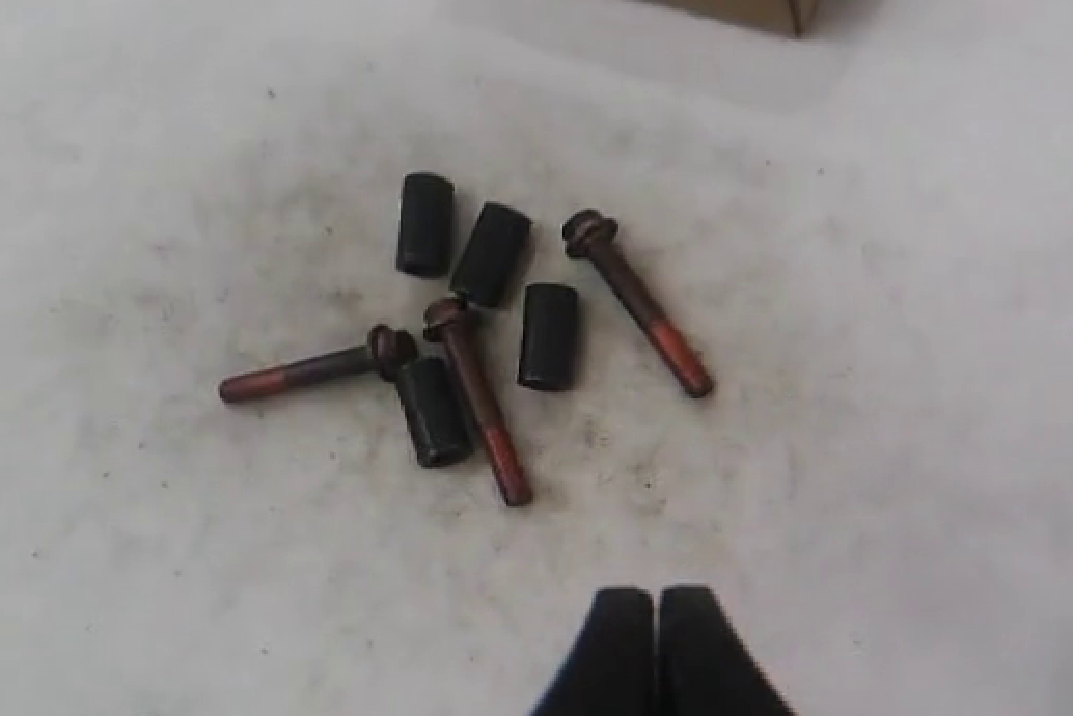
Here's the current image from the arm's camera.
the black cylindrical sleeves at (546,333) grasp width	2.1 cm
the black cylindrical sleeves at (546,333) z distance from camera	33.1 cm
